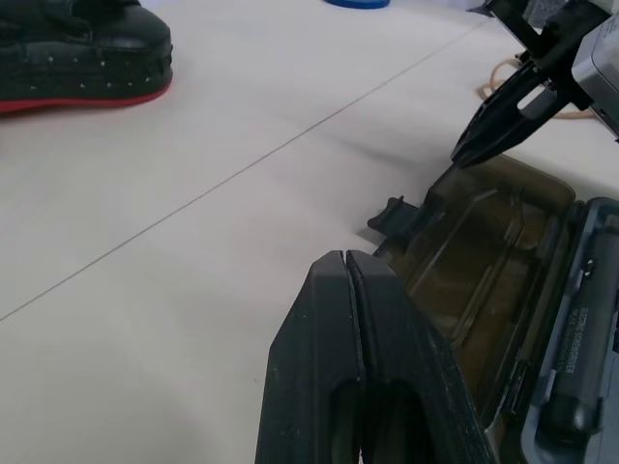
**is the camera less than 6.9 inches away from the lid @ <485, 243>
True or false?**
false

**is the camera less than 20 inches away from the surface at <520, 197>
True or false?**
true

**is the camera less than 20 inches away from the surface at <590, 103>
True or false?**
true

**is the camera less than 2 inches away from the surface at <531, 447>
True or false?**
false

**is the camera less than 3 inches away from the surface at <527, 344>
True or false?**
false

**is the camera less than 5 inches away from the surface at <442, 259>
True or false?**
false

